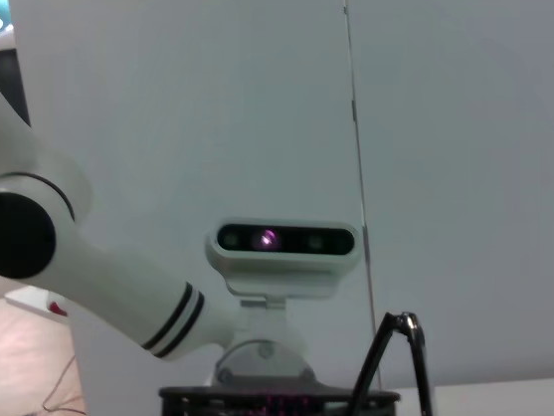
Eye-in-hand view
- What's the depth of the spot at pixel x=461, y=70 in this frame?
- 0.743 metres
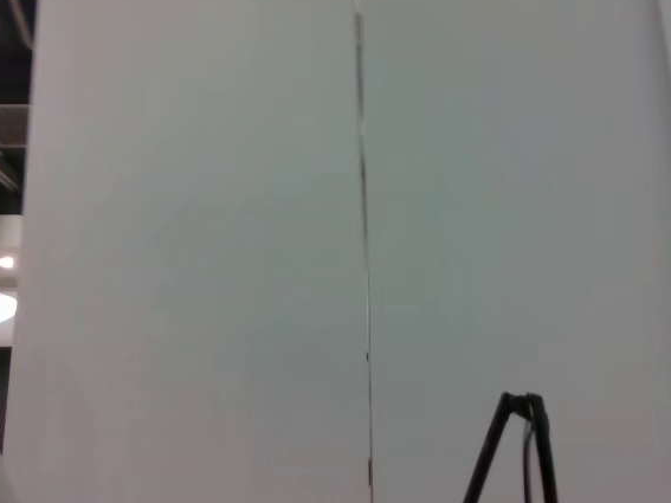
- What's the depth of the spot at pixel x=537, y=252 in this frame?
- 0.775 metres
